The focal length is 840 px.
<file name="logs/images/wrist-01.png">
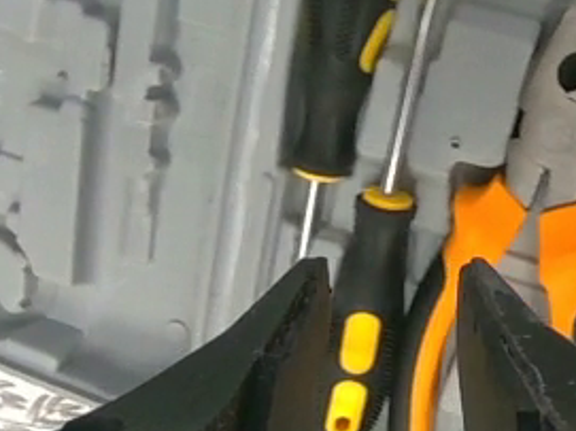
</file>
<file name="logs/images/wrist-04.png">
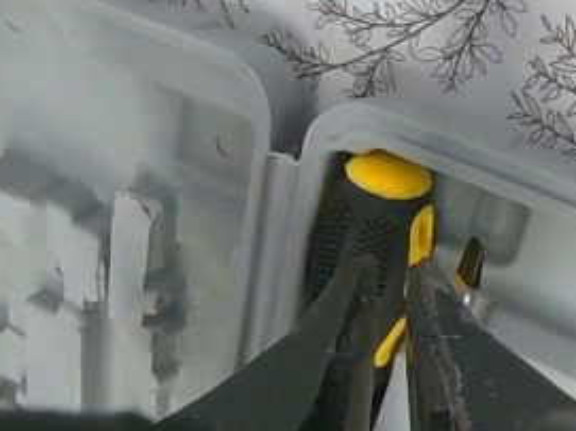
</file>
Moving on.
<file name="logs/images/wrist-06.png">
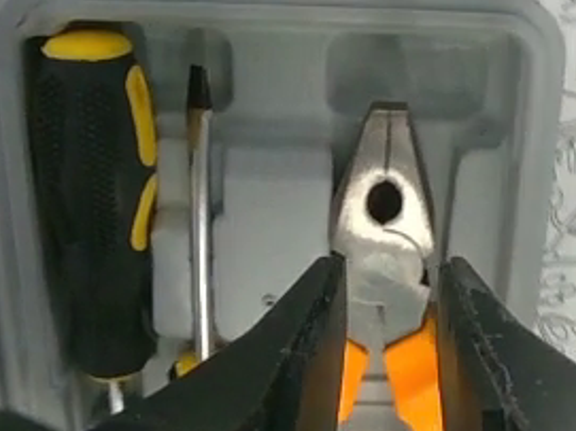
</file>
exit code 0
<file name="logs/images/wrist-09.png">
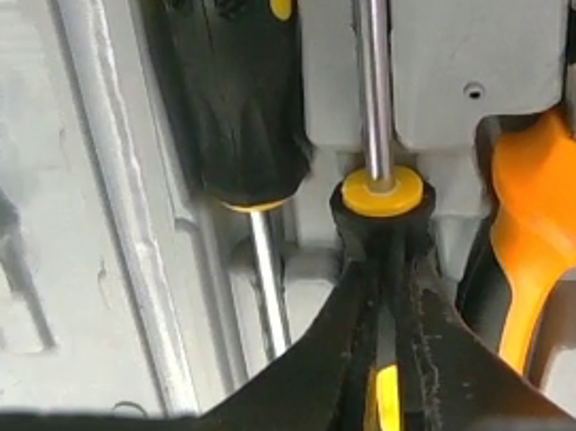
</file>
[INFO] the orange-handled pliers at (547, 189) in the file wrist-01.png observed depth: 22.0 centimeters
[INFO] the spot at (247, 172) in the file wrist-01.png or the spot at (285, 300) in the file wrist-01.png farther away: The spot at (247, 172) in the file wrist-01.png
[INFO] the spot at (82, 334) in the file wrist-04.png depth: 25.3 centimeters
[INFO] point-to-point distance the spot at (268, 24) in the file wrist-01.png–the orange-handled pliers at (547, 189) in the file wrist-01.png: 9.3 centimeters
